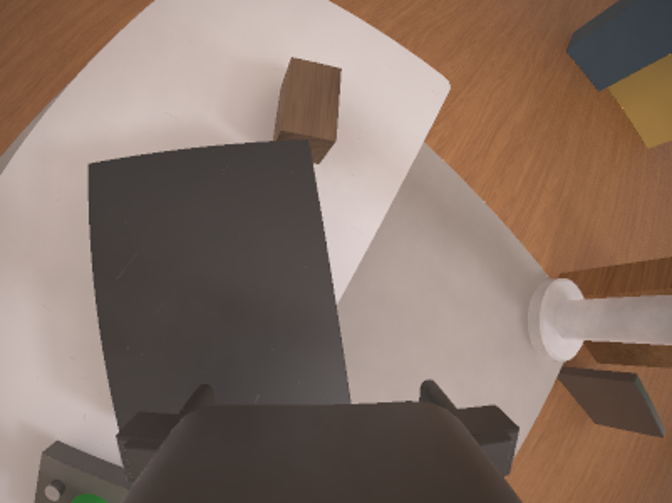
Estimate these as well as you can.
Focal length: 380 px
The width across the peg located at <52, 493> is 0.5 inches.
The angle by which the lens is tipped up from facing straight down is 21 deg.
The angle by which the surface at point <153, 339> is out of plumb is 90 deg.
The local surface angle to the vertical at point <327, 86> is 90 deg.
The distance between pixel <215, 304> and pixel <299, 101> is 6.3 inches.
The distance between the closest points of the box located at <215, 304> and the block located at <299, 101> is 0.7 inches.
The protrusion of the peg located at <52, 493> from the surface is 0.5 inches.
